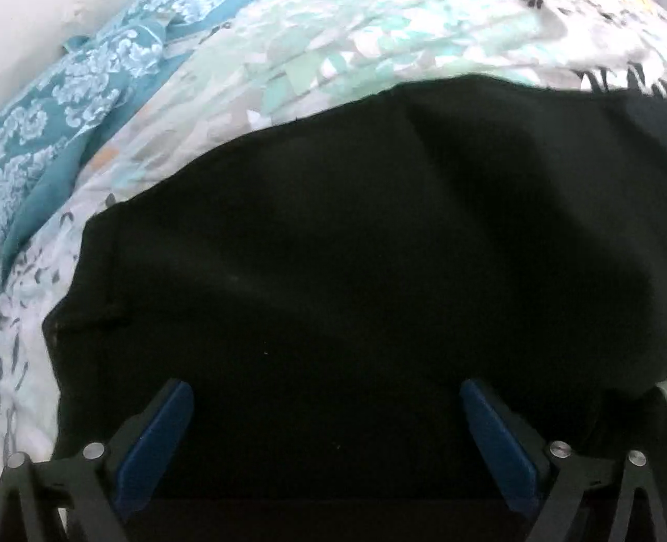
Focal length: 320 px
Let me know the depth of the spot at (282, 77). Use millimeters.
240

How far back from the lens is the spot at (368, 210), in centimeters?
14.1

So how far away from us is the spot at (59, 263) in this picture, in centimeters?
21.0

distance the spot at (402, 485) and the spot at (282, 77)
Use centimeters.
29.3

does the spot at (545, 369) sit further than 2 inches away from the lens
yes

